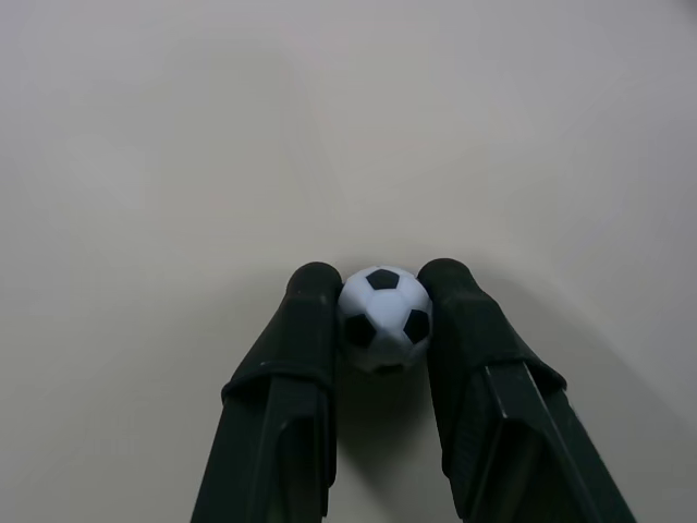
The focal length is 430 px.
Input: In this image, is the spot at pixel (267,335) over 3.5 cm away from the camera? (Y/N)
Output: Y
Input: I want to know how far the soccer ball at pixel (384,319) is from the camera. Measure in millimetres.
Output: Approx. 77 mm
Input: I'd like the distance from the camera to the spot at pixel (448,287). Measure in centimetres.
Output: Approx. 8.1 cm
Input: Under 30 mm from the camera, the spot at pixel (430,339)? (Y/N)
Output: N
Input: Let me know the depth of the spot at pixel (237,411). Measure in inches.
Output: Approx. 2.3 in
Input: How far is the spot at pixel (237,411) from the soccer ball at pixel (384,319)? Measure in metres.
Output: Approx. 0.030 m
